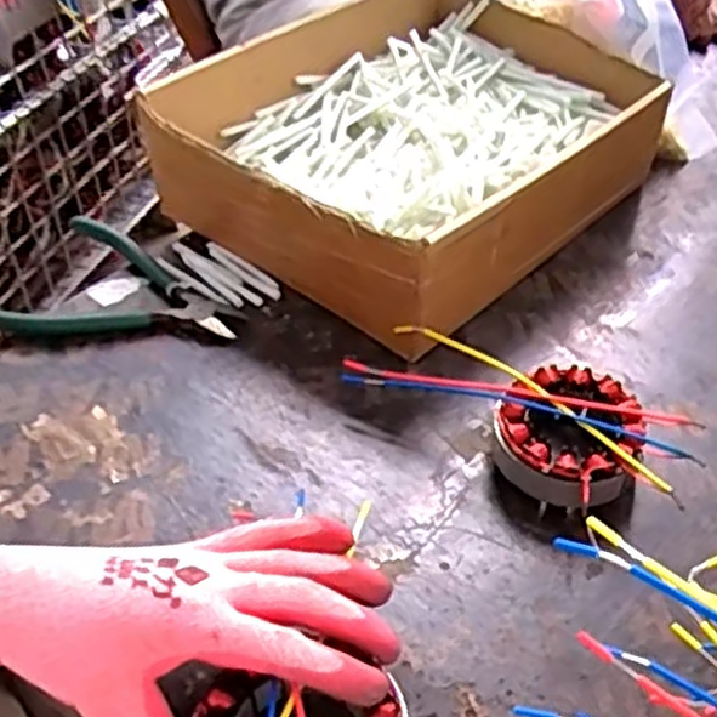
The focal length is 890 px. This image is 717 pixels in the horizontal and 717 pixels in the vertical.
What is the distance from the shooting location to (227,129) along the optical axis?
67.6cm

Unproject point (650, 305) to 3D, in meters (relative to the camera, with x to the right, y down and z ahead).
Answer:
(0.209, -0.037, 0.619)

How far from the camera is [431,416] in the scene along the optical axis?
54.3 centimetres

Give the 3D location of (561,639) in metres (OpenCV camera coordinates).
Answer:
(0.102, 0.142, 0.427)

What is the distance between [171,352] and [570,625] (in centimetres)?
29.3

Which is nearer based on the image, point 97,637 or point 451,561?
point 97,637

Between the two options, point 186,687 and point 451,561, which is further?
point 451,561

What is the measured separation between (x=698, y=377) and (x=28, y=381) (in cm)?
41.5

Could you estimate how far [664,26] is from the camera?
0.65 m

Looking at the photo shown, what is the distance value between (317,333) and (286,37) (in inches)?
9.32

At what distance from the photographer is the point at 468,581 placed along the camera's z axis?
17.84 inches

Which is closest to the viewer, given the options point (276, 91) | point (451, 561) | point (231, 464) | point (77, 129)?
point (451, 561)

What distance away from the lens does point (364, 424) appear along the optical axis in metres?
0.54

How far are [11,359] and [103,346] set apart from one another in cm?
5.1

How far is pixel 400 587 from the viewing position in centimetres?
44.8

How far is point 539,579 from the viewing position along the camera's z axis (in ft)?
1.48

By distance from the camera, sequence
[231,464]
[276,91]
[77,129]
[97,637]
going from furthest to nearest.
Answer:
[77,129], [276,91], [231,464], [97,637]

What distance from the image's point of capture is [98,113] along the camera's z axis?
1337 millimetres

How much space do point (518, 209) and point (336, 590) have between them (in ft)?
0.94

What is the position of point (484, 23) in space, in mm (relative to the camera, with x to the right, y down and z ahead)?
(108, -270, 758)

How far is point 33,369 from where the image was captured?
570 mm

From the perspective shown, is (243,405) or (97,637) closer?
(97,637)

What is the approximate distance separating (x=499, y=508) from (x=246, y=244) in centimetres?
26.4
